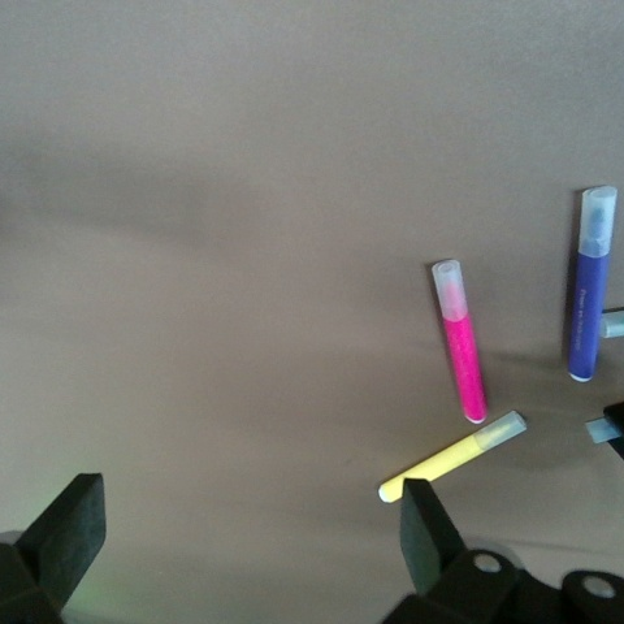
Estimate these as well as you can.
<question>Should the jaws be shifted right to match up with the blue marker at (x=597, y=200)? Write 1 for yes and 0 for no.</question>
<answer>1</answer>
<question>what's the side-to-side gap from the fingers to the pink marker at (x=446, y=272)
In centimetres, please. Digits only. Count right as positive.</question>
<answer>10.4</answer>
<question>In the approach direction, what's the distance between the fingertips and the pink marker at (x=446, y=272)? In centimetres, please. Digits only.</question>
<answer>13.4</answer>
<question>If the end effector travels 5 centimeters straight along where it's pointed, does it stop short of the blue marker at (x=597, y=200)? Write 1 for yes and 0 for no.</question>
<answer>1</answer>
